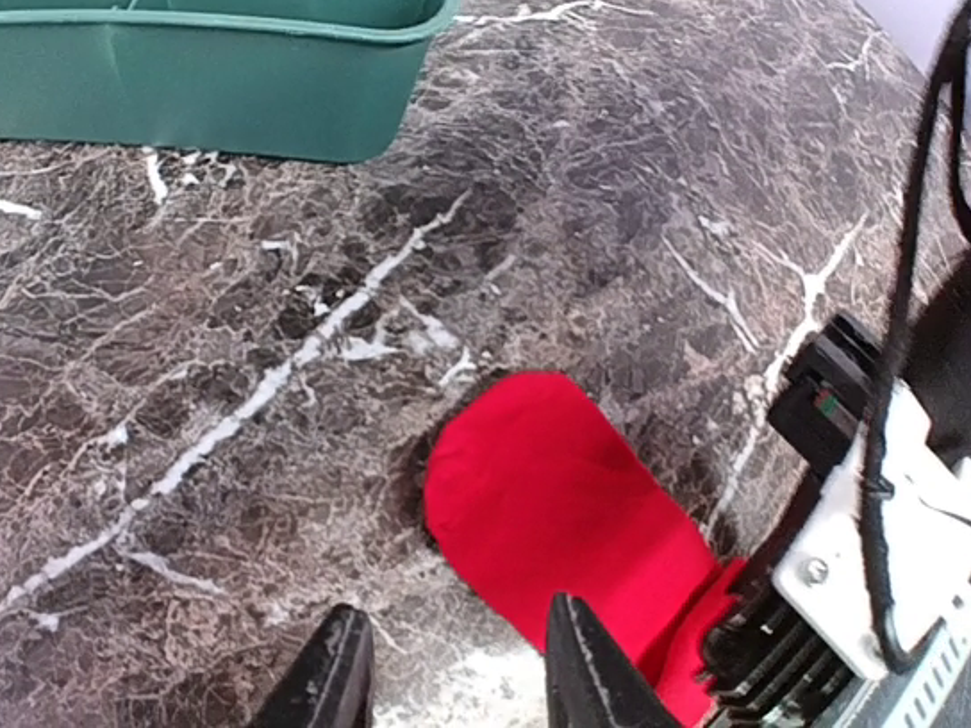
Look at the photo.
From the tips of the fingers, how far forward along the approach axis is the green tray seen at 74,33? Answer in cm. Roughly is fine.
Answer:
12 cm
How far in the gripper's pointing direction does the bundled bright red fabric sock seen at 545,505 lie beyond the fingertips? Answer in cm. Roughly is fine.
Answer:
10 cm
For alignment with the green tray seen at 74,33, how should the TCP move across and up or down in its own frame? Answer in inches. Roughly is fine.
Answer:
left 5 in, up 4 in
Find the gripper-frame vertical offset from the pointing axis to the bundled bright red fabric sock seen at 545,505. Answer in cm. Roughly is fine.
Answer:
down 7 cm
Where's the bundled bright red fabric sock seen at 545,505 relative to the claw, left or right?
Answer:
right
